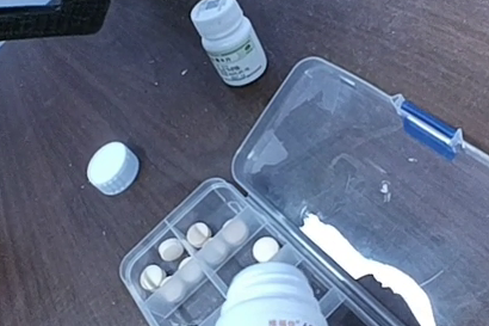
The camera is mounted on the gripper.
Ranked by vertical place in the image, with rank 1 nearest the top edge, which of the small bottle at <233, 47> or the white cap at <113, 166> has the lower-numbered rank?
the small bottle

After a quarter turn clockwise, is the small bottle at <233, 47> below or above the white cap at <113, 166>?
below

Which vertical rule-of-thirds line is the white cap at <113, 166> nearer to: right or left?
left

